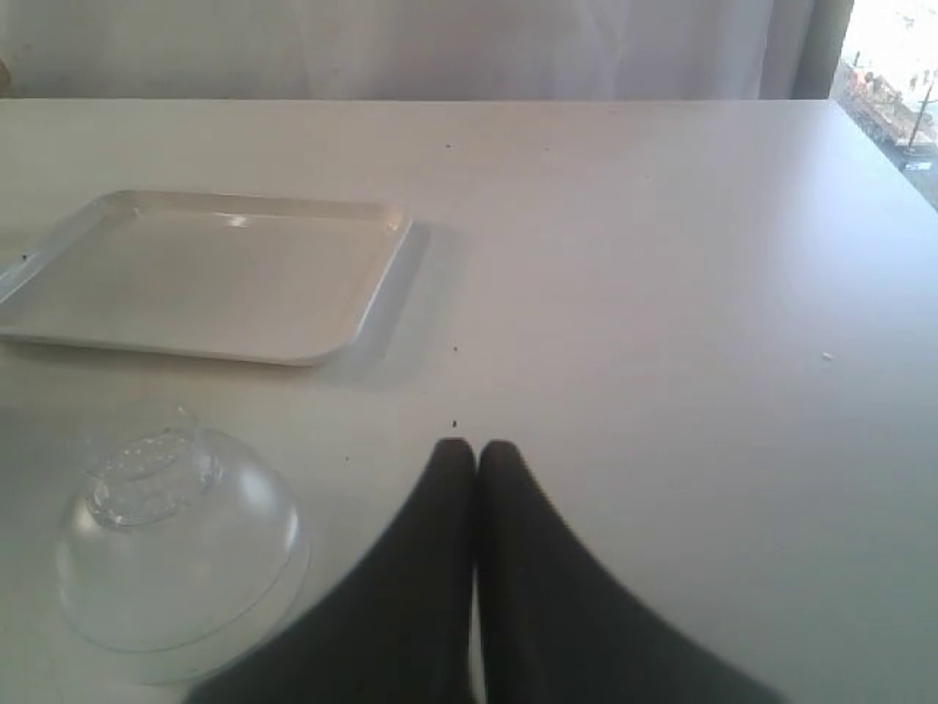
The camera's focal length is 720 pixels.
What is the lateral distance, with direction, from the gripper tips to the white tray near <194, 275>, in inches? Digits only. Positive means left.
+7
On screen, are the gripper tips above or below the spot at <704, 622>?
above
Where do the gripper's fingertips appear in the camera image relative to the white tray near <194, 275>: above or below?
below
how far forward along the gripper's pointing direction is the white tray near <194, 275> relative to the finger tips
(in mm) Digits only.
341
